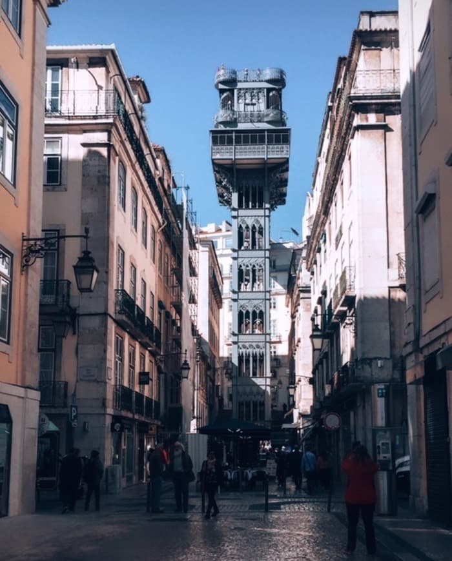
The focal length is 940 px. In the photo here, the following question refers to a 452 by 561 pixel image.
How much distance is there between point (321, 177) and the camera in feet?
167

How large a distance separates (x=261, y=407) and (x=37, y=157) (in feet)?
192

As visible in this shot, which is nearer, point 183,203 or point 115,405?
point 115,405

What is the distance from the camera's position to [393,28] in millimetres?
33062

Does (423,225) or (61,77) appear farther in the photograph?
(61,77)

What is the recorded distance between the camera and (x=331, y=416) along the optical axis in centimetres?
2467

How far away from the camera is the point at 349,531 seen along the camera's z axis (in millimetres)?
12672

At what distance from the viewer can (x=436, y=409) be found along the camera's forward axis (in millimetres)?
17047

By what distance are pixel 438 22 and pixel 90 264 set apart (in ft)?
25.9

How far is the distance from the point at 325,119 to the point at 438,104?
3088 centimetres

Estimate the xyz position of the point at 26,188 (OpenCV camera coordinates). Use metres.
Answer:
(-4.29, -1.98, 20.09)

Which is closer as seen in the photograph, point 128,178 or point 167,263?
point 128,178

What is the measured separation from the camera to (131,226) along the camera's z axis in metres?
37.8

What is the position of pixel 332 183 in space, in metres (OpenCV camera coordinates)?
(4.72, -4.29, 41.31)

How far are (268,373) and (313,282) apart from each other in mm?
21329

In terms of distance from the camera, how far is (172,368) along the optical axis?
169ft

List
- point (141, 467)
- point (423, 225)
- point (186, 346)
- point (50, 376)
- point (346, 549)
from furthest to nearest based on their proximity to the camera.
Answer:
point (186, 346)
point (141, 467)
point (50, 376)
point (423, 225)
point (346, 549)

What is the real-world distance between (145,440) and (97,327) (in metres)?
11.8

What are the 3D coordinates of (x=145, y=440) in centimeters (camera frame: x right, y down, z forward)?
(-362, 720, 4216)

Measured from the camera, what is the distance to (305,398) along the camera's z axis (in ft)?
207

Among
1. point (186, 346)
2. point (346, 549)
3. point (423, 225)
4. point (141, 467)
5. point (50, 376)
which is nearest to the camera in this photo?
point (346, 549)

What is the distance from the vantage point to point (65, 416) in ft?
103

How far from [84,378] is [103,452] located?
256 cm
